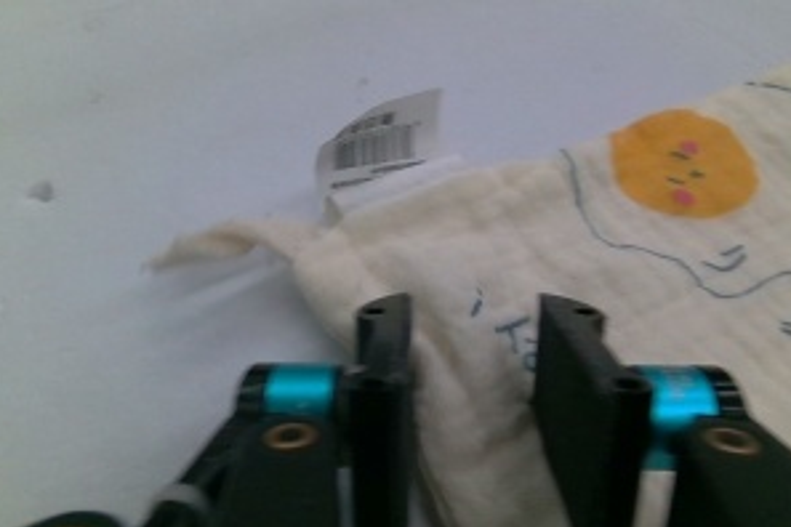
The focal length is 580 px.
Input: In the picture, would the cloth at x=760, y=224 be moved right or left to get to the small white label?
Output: left
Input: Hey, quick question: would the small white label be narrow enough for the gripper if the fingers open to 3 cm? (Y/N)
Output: Y
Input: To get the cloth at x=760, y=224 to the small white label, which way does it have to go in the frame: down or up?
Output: up
